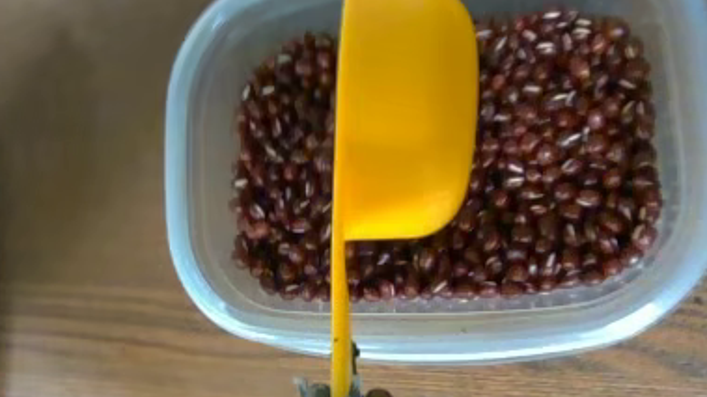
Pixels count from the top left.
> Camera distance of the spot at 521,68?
195 mm
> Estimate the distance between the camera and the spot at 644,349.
203 mm
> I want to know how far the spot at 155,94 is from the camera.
306 mm
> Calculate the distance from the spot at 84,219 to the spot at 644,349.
269 mm
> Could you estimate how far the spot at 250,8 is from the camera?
196 mm
